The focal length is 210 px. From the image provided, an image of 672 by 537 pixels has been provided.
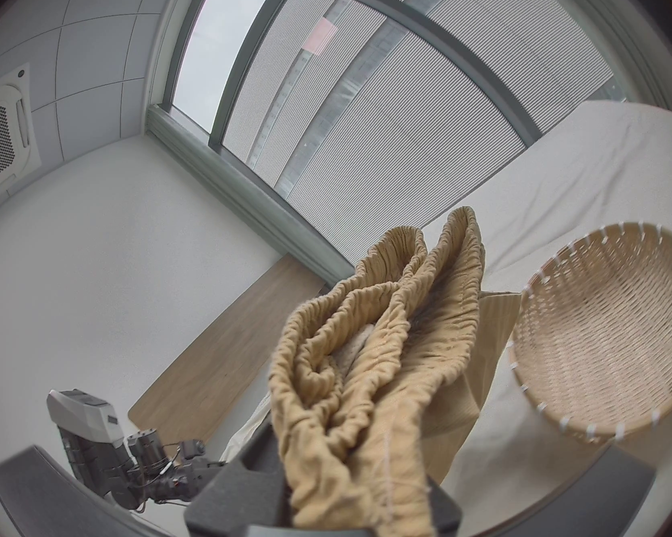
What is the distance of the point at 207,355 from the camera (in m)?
0.937

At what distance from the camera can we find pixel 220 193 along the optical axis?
1.523 m

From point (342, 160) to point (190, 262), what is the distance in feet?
3.864

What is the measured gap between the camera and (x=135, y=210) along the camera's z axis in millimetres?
1077

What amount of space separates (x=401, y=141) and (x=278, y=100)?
84.3cm

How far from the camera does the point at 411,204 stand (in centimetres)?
116.4

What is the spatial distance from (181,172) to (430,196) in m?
1.937

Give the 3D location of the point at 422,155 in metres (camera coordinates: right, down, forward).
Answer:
(0.467, -0.606, 1.009)

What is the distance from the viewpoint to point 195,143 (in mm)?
1311

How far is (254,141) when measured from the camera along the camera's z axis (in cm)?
137.6

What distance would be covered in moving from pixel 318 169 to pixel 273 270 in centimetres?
76.8

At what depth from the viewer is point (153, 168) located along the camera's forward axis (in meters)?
1.288

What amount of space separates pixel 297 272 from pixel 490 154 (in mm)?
1425

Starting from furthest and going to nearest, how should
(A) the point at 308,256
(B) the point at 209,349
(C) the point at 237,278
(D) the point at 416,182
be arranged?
(A) the point at 308,256, (C) the point at 237,278, (D) the point at 416,182, (B) the point at 209,349

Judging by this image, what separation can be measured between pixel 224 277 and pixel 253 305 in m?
0.298

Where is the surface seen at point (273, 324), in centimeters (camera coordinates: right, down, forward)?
(-38.9, 35.0, 124.3)

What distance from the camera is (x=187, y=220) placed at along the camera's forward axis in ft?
4.295

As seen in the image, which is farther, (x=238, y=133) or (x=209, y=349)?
(x=238, y=133)

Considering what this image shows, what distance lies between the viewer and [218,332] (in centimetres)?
103.5

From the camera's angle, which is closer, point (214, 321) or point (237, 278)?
point (214, 321)

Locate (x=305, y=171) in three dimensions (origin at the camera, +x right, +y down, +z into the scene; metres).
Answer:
(-0.200, -0.667, 1.363)

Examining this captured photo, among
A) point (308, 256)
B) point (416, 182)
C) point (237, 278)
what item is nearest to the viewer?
point (416, 182)
